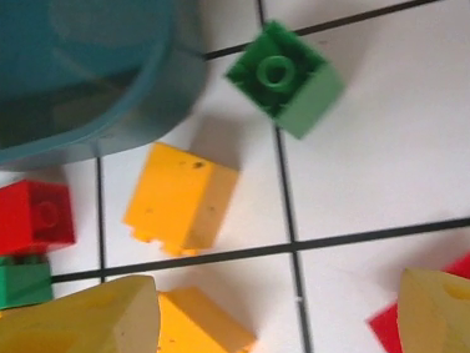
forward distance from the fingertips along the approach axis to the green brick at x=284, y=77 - 0.123m
